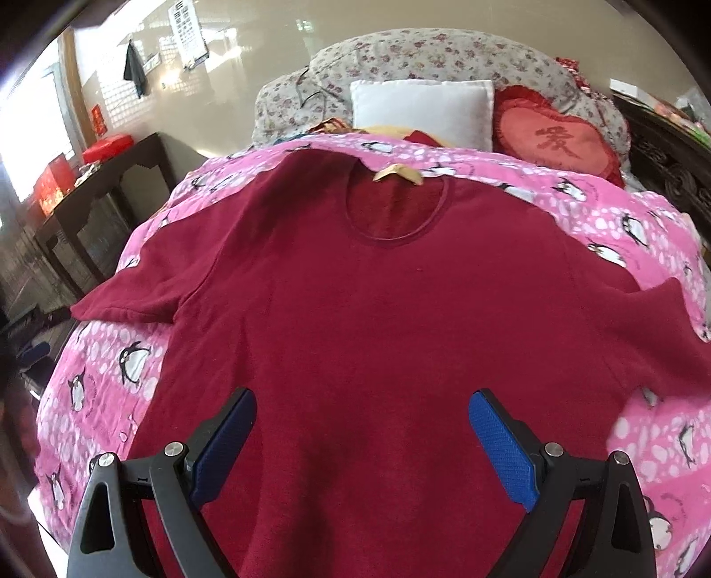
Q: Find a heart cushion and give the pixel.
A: 556,137
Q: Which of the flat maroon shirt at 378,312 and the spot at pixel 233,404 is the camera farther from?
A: flat maroon shirt at 378,312
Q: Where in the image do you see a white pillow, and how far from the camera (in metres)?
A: 421,111, 0.546 metres
